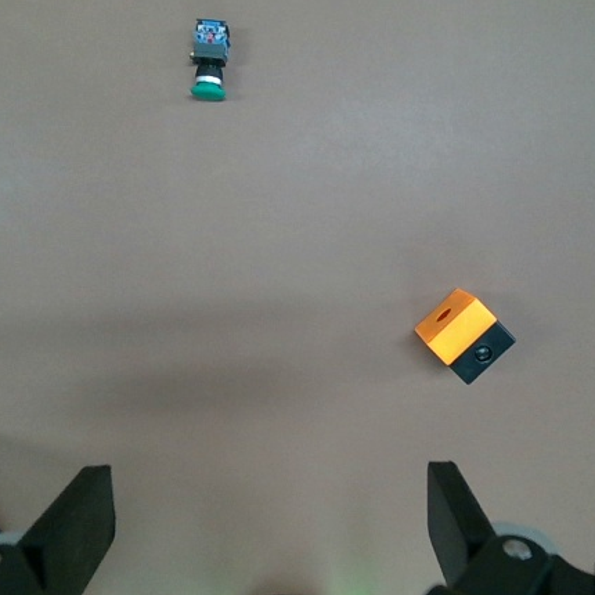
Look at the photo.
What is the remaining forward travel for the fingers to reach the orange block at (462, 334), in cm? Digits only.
39.3
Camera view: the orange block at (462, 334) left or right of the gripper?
right
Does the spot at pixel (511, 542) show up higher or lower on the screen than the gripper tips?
lower
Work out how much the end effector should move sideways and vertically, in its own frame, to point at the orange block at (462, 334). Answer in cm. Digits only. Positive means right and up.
[17.9, -4.5]
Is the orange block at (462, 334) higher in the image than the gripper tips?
yes
